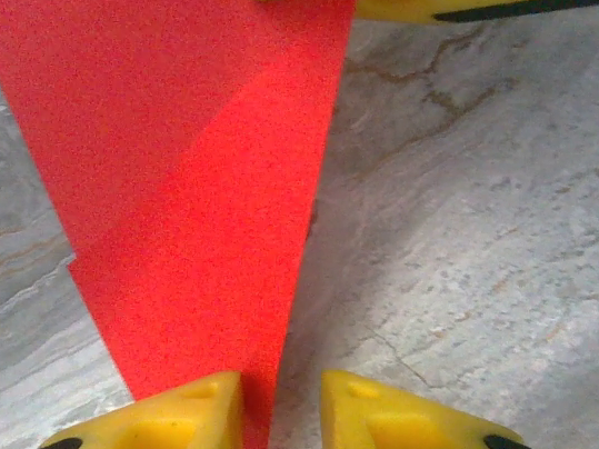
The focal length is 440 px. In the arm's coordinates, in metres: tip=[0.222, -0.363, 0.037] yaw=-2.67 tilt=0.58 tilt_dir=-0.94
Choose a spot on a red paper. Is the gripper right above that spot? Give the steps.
Red paper: pixel (170, 97)
Going straight down, the gripper lands at: (284, 383)
Gap right in the image ≈ -0.030 m
Gap up in the image ≈ 0.074 m
Image right, in the arm's axes = (cos(yaw), sin(yaw)) = (cos(-2.67), sin(-2.67)) = (-0.891, -0.454)
Image up, in the arm's axes = (-sin(yaw), cos(yaw)) = (0.454, -0.891)
Move = gap right × image right + gap up × image up = -0.030 × (-0.891, -0.454) + 0.074 × (0.454, -0.891) = (0.060, -0.052) m
Goal = tip + move = (0.222, -0.363) + (0.060, -0.052) = (0.282, -0.415) m
Distance to move = √(0.060² + (-0.052)²) = 0.079 m
Lined up (within 0.02 m)? 0.079 ≥ 0.02, so no
